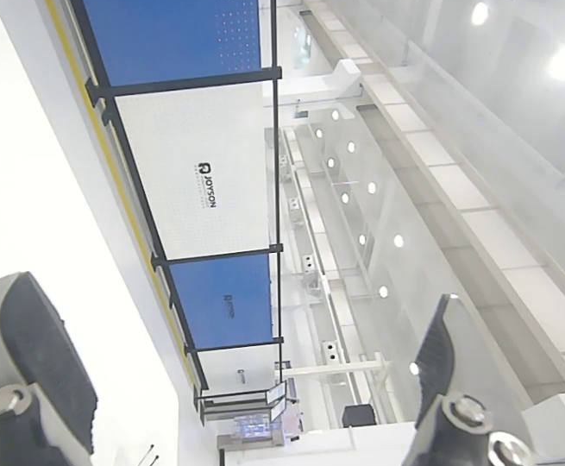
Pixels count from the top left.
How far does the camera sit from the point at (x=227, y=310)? 8.7 ft
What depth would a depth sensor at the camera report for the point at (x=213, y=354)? 9.6 ft
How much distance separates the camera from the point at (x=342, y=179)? 20.1 ft
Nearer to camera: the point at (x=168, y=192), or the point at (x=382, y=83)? the point at (x=168, y=192)
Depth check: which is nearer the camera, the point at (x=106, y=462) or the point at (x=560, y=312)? the point at (x=106, y=462)
